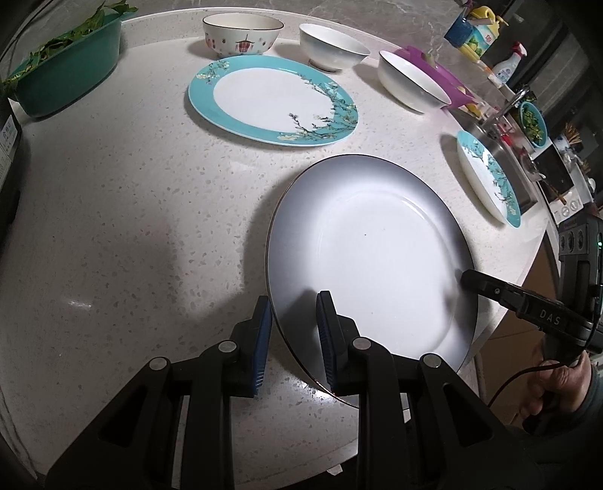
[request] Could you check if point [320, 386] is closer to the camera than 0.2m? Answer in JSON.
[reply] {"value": true}
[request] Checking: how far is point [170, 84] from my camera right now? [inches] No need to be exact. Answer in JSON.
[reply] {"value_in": 7}
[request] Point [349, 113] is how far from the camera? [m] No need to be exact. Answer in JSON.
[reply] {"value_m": 0.23}
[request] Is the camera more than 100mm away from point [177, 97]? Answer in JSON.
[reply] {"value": true}
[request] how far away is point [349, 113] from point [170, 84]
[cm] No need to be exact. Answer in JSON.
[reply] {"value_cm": 21}
